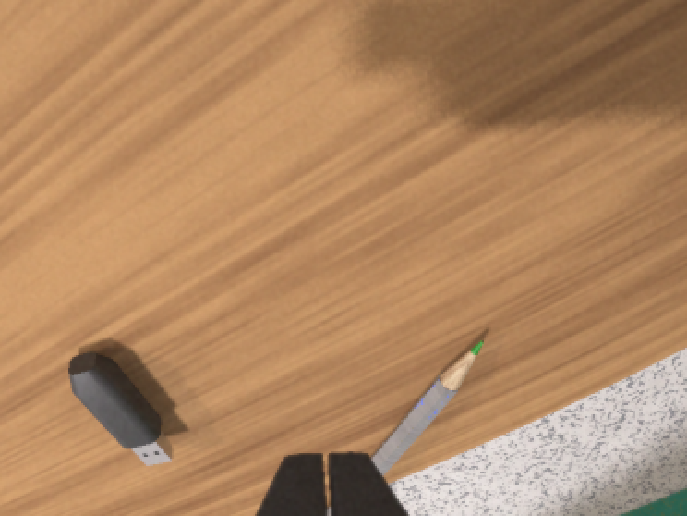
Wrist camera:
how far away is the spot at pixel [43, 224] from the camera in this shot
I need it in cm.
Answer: 16.4 cm.
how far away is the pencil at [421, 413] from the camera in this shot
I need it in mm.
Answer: 217 mm.
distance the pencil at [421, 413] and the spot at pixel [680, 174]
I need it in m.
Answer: 0.094 m.
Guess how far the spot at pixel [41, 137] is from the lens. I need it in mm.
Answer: 149 mm.
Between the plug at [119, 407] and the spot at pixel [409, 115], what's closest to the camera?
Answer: The spot at pixel [409, 115].
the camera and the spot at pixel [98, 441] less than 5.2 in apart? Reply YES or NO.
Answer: NO.
